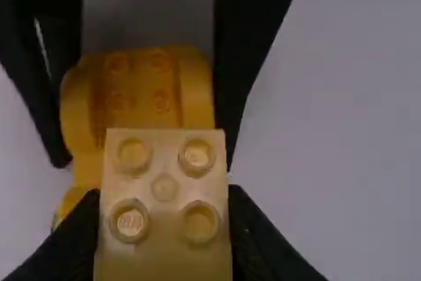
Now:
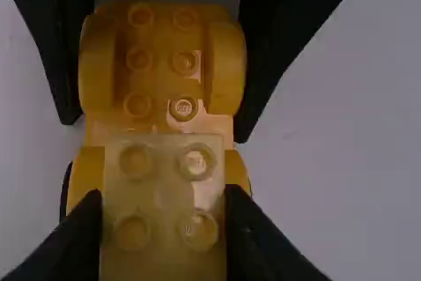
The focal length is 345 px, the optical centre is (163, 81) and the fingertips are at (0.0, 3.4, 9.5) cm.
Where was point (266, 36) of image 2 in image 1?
[221, 65]
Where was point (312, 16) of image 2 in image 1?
[258, 40]
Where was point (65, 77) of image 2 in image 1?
[52, 125]
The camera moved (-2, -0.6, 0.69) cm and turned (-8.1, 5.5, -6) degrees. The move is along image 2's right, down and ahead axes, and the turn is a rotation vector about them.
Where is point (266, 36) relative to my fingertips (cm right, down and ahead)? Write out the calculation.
In image 1: (221, 65)
Lens distortion: small
Without the rotation = (221, 65) rotated by (8.1, -5.5, 6) degrees = (192, 20)
Parallax in x = 192 − 266 = -74 px
Pixels from centre = 192 − 163 = 29 px
Depth = (focal length × move right − pixels from centre × move ahead) ÷ parallax = (345 × (-2) − 29 × 0.69) ÷ (-74) = (-690 − 20.01) ÷ (-74) = -710.01 ÷ (-74) = 9.6 cm
Right of the camera = (x − centre x) × depth ÷ focal length = (266 − 163) × 9.6 ÷ 345 = 2.9 cm
Down from the camera = (y − centre y) × depth ÷ focal length = (36 − 81) × 9.6 ÷ 345 = -1.3 cm
From the fingertips = (right, down, depth) − fingertips = (2.9, -1.3, 9.6) − (0.0, 3.4, 9.5) = (2.9, -4.7, 0.1) cm
Is that point where the fingertips would close? no
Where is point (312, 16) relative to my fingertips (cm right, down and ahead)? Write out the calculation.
In image 1: (258, 40)
Lens distortion: small
Without the rotation = (258, 40) rotated by (8.1, -5.5, 6) degrees = (231, 0)
Parallax in x = 231 − 312 = -81 px
Pixels from centre = 231 − 163 = 68 px
Depth = (focal length × move right − pixels from centre × move ahead) ÷ parallax = (345 × (-2) − 68 × 0.69) ÷ (-81) = (-690 − 46.92) ÷ (-81) = -736.92 ÷ (-81) = 9.1 cm
Right of the camera = (x − centre x) × depth ÷ focal length = (312 − 163) × 9.1 ÷ 345 = 3.9 cm
Down from the camera = (y − centre y) × depth ÷ focal length = (16 − 81) × 9.1 ÷ 345 = -1.7 cm
From the fingertips = (right, down, depth) − fingertips = (3.9, -1.7, 9.1) − (0.0, 3.4, 9.5) = (3.9, -5.1, -0.4) cm
Is that point where the fingertips would close? no
